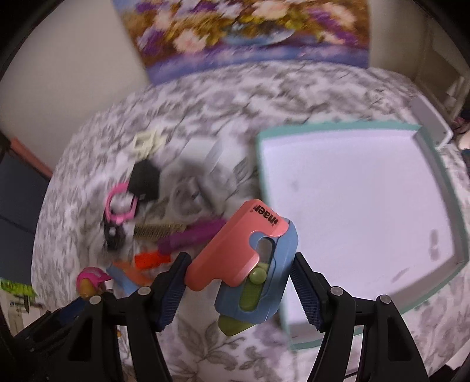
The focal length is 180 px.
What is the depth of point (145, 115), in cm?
33.0
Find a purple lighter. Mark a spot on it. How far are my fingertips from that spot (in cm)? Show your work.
Where the fingertips would meet: at (239, 256), depth ≈ 12.9 cm
Purple lighter: at (199, 232), depth ≈ 18.1 cm
Ahead = object depth - fingertip depth = 18.1 - 12.9 = 5.2 cm
Right of the fingertips ≈ -4.0 cm
Down from the fingertips ≈ -1.0 cm
Straight-line distance = sqrt(ahead^2 + right^2 + down^2) = sqrt(5.2^2 + (-4.0)^2 + (-1.0)^2) = 6.6 cm
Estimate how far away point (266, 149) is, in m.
0.219
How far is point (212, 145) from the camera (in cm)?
21.2
